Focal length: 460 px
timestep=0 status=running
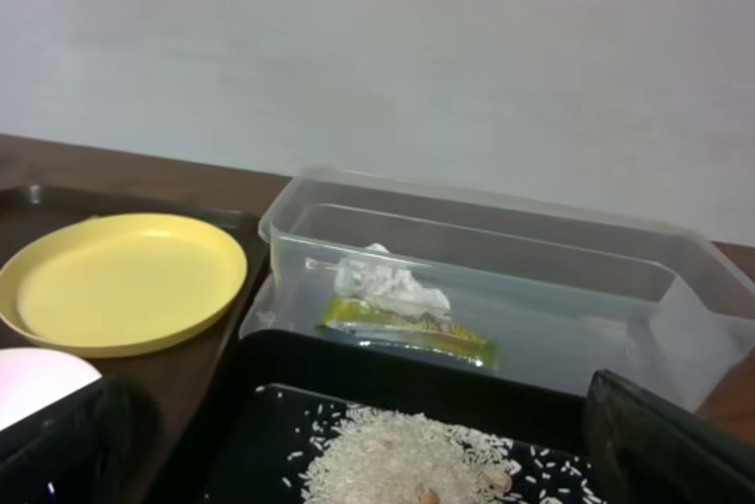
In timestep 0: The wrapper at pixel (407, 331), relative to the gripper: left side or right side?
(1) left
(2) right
2
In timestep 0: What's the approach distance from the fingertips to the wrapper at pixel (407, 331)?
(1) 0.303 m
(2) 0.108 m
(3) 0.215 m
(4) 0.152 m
3
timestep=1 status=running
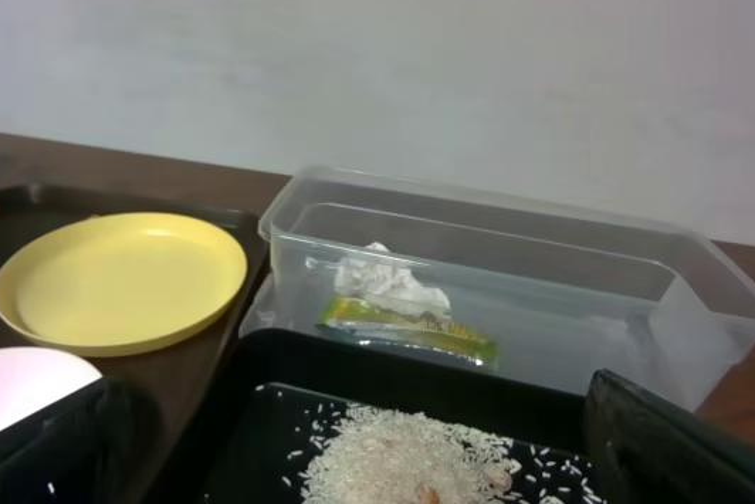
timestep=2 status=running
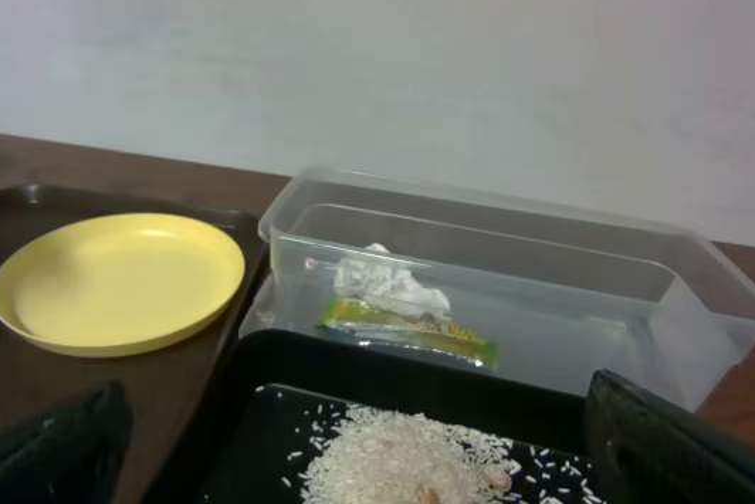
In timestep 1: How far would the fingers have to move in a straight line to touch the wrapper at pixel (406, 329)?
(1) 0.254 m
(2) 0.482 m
1
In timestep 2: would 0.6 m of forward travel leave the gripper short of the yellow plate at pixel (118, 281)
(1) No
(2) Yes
1
